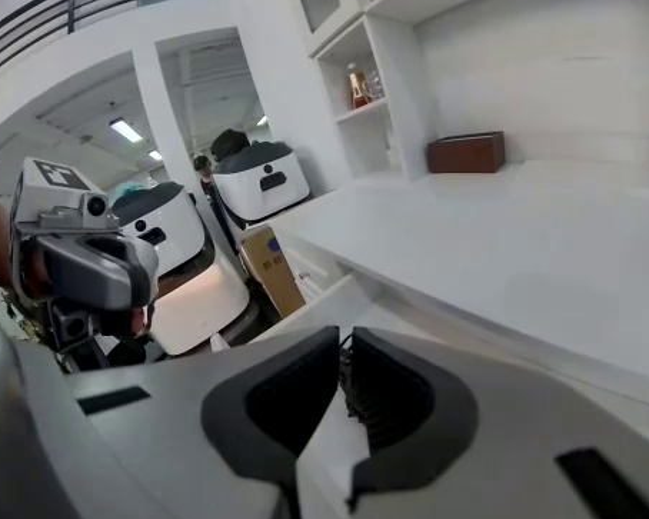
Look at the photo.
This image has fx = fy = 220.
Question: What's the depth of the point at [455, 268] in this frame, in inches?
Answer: 9.6 in, roughly.

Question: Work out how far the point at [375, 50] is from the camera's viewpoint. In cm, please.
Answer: Somewhere near 40.1 cm.

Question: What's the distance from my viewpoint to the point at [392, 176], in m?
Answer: 0.702 m, roughly.

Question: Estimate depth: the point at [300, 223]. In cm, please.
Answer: About 58.5 cm.

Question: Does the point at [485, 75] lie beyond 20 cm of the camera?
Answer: yes

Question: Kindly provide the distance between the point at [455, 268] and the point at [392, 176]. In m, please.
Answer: Around 0.558 m.

